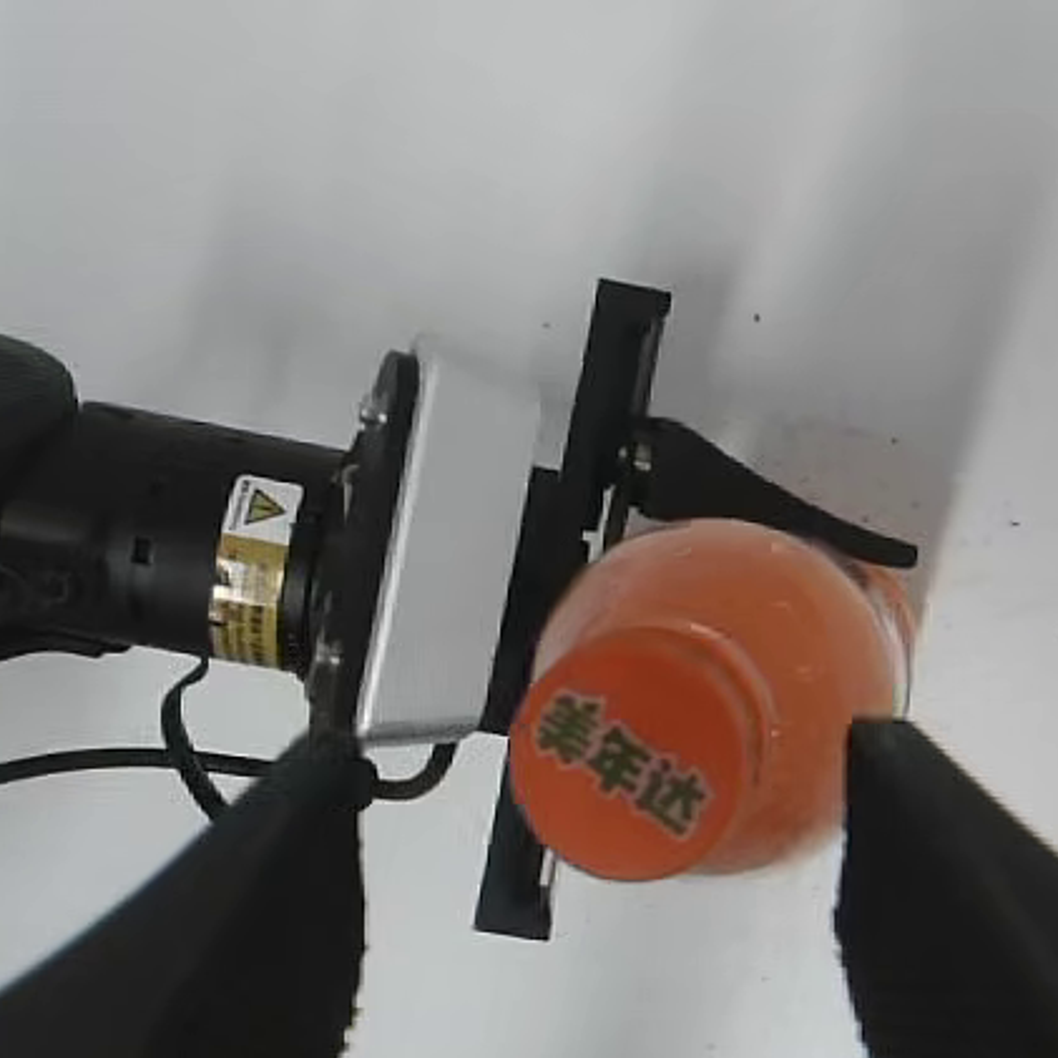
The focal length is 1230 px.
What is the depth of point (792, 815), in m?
0.169
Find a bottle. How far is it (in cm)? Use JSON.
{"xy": [714, 654], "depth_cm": 14.5}
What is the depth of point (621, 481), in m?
0.286
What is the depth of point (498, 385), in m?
0.213
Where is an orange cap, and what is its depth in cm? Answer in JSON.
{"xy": [637, 740], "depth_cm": 14.2}
